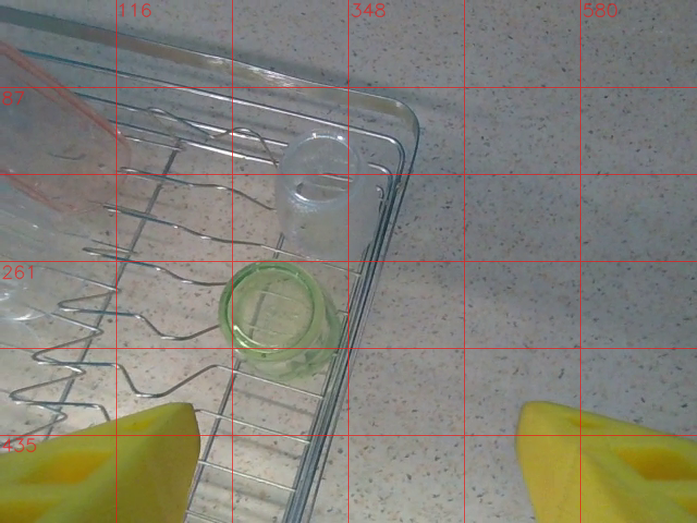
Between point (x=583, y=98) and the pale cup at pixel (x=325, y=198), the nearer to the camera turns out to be the pale cup at pixel (x=325, y=198).
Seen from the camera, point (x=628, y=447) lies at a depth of seven centimetres.
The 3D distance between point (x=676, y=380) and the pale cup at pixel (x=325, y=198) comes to twenty-nine centimetres.
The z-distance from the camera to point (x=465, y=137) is thirty-seven centimetres.
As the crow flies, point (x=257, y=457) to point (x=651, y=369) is twenty-nine centimetres.
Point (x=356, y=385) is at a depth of thirty-one centimetres.
